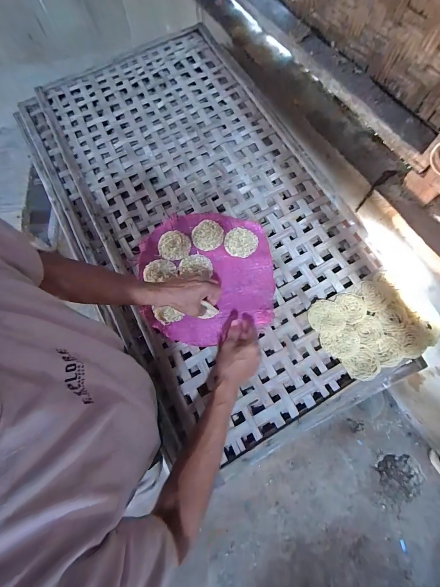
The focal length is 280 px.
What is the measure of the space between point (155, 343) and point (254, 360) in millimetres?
230

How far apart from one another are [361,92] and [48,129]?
900 mm

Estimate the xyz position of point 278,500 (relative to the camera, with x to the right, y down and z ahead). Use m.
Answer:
(0.239, 0.843, 1.130)

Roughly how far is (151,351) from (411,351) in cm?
55.1

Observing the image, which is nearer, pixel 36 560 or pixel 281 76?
pixel 36 560

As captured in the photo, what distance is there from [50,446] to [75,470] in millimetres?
30

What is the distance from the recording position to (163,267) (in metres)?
0.667

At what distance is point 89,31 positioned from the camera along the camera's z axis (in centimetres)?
154.7

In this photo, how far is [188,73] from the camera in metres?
0.869

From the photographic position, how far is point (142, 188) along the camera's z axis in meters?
0.748

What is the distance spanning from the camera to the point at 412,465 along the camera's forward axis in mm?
1199

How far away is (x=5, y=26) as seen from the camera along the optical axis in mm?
1385

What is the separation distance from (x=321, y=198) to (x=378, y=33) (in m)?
0.413

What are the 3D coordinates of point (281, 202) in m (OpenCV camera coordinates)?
(0.160, -0.238, 0.726)

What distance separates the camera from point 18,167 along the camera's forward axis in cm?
131.6

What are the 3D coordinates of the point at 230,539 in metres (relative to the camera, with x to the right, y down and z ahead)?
(0.042, 0.973, 1.096)

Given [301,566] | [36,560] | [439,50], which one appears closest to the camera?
[36,560]

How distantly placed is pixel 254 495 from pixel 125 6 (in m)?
2.469

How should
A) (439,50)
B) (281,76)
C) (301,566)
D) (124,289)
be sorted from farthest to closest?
(301,566)
(281,76)
(439,50)
(124,289)

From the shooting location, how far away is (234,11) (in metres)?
0.992

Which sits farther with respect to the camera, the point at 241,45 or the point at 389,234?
the point at 241,45

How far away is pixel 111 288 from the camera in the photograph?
0.492 m

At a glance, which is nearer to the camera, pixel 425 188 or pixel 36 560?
pixel 36 560
